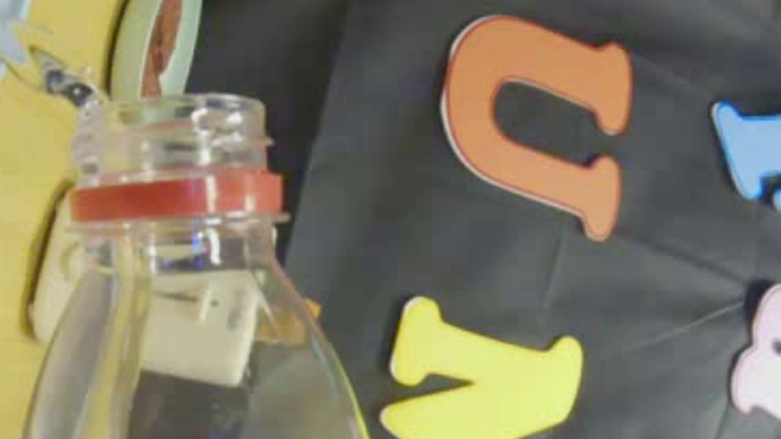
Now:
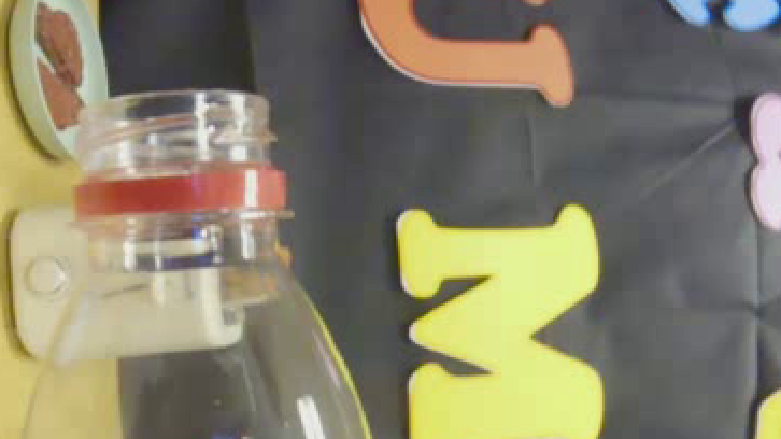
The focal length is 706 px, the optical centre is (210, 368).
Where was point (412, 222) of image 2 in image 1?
[419, 309]
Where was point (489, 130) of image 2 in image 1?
[522, 242]
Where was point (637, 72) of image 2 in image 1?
[675, 227]
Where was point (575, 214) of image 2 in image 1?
[570, 345]
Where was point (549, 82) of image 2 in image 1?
[593, 213]
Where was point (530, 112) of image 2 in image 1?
[565, 237]
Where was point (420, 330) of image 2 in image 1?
[392, 414]
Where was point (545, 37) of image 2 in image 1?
[605, 168]
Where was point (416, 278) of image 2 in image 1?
[405, 364]
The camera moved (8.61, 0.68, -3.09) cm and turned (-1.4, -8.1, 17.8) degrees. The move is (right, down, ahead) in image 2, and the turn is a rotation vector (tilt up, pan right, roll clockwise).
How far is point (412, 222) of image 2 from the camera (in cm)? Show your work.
Match in image 1: (419, 309)
Lens distortion: too large to triangulate
Estimated depth ~ 84.8 cm
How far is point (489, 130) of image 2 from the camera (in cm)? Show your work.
Match in image 1: (522, 242)
Lens distortion: too large to triangulate
Estimated depth ~ 83.6 cm
